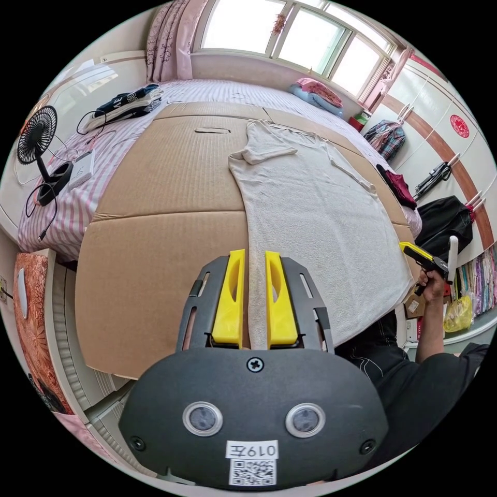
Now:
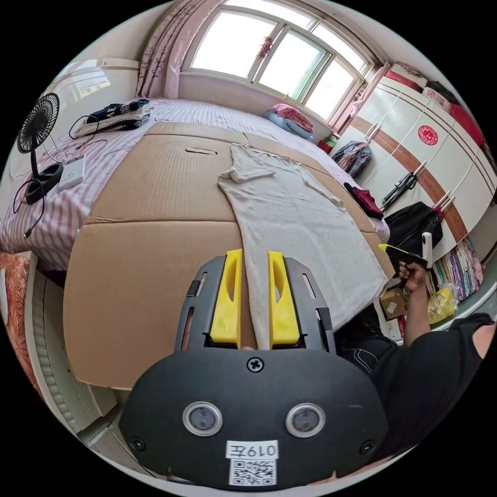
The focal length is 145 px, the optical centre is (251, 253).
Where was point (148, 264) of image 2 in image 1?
[147, 261]
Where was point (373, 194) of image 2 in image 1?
[406, 180]
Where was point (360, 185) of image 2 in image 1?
[394, 168]
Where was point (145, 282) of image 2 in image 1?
[144, 280]
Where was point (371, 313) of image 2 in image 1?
[390, 321]
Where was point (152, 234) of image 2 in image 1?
[153, 229]
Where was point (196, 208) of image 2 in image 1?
[200, 197]
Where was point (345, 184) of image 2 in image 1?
[377, 166]
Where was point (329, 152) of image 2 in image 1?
[360, 130]
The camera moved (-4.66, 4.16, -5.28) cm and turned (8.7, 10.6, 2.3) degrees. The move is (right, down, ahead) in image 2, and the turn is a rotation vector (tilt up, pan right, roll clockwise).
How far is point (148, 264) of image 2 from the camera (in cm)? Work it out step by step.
In image 1: (147, 261)
Lens distortion: too large to triangulate
Estimated depth: about 27.2 cm
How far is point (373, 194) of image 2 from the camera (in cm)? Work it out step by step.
In image 1: (406, 180)
Lens distortion: too large to triangulate
Estimated depth: about 233.9 cm
